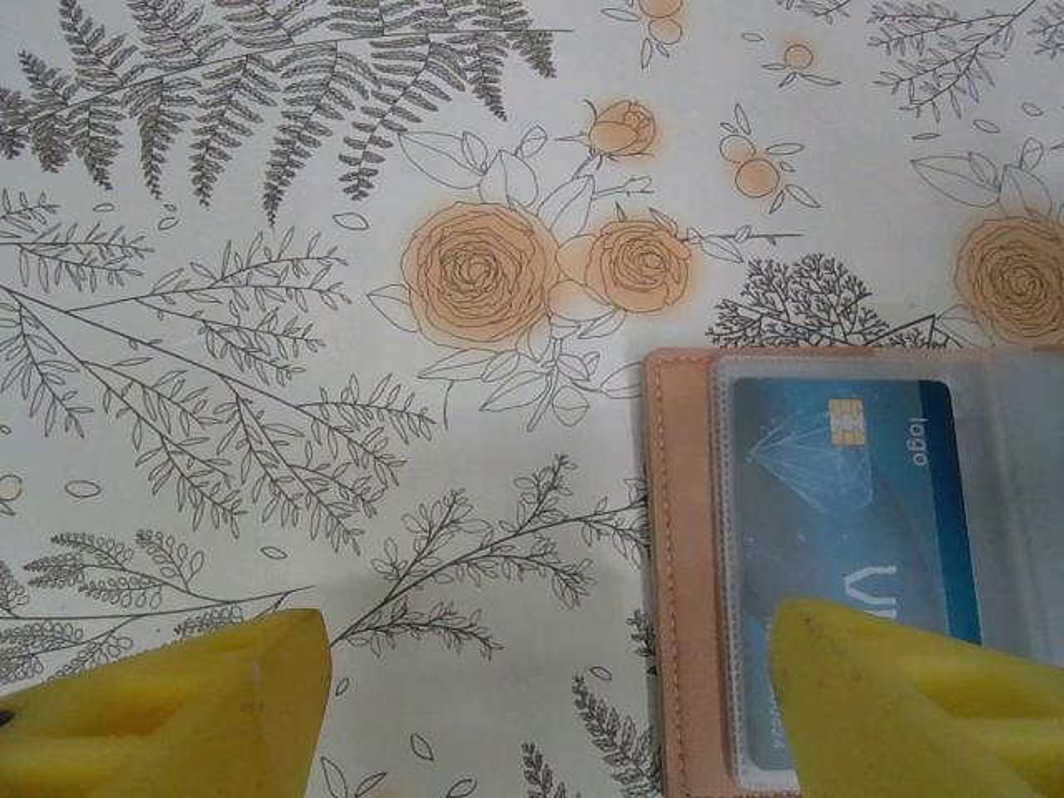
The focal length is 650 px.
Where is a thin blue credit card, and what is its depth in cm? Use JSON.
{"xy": [848, 499], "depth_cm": 15.1}
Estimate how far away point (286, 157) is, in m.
0.171
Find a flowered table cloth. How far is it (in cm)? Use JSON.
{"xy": [349, 261], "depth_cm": 16.5}
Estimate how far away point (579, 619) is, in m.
0.150
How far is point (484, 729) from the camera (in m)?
0.144
